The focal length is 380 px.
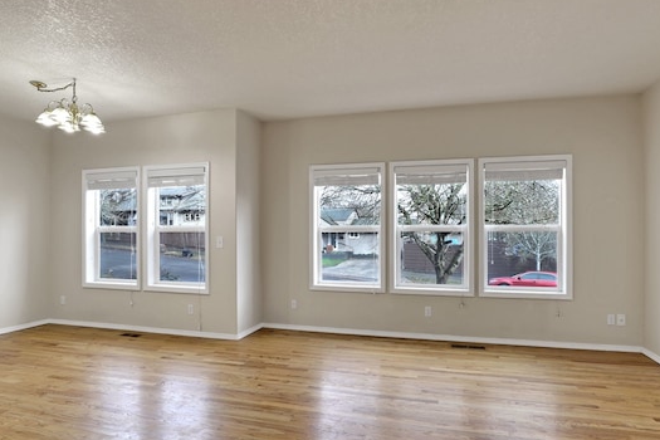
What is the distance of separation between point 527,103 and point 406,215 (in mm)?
1839

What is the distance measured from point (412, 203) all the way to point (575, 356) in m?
2.36

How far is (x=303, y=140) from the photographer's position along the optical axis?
16.4 ft

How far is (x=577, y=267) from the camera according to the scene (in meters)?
3.97

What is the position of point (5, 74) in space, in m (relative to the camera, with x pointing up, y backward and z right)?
(1.33, -3.74, -2.96)

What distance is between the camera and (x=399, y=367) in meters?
3.50

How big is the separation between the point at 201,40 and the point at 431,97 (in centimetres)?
236

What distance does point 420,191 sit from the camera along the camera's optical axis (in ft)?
15.0

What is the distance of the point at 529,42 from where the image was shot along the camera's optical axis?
2.86m

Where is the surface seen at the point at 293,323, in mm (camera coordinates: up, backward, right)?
(-1361, -4979, -464)

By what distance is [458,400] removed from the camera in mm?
2787

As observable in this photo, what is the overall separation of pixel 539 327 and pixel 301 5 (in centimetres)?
394

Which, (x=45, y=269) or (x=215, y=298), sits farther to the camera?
(x=45, y=269)

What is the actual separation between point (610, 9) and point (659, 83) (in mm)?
1773

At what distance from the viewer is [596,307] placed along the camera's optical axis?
12.8 ft

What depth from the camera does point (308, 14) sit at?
2.59 meters

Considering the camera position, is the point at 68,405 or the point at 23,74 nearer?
the point at 68,405

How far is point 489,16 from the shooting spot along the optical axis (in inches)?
100

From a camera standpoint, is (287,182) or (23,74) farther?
(287,182)

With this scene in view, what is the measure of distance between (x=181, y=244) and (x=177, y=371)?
188 cm

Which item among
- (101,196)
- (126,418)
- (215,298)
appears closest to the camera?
(126,418)

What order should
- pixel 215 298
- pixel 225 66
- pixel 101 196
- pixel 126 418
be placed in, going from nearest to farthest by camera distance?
pixel 126 418, pixel 225 66, pixel 215 298, pixel 101 196

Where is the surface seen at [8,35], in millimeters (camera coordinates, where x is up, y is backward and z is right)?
(1344, -2988, -2345)
